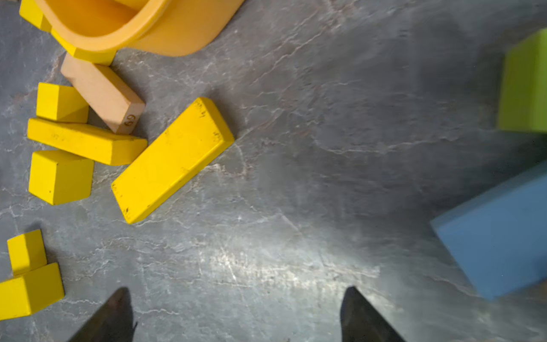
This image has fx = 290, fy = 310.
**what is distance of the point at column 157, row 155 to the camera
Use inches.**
7 in

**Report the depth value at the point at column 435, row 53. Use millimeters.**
133 mm

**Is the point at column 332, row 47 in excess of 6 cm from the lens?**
Yes

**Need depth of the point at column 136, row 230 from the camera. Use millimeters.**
200 mm

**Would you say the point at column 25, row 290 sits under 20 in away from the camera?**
Yes

